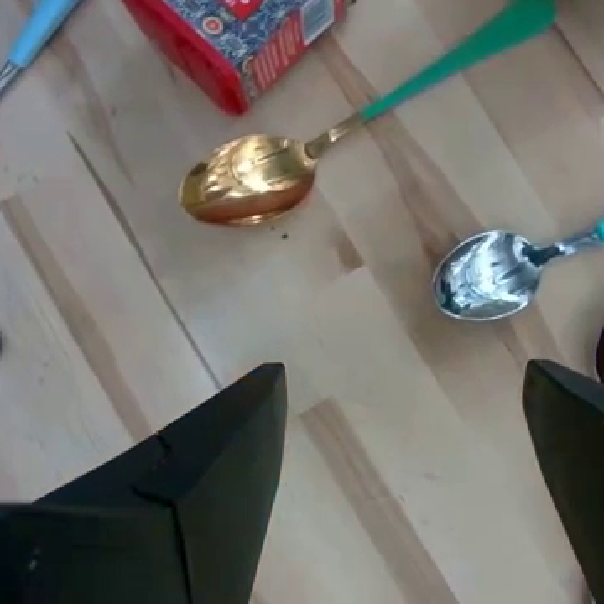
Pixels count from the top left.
(1) Starting above the gold spoon near (242,187), does the gripper need to move right in the image to reach the metal spoon near (489,274)?
Solution: yes
(2) Which side border of the image, left or right, has more space between it and the metal spoon near (489,274)?
Solution: left
(3) Which of the gripper's sides, left or right, faces the gold spoon near (242,187) from the wrist camera's view?
Solution: left
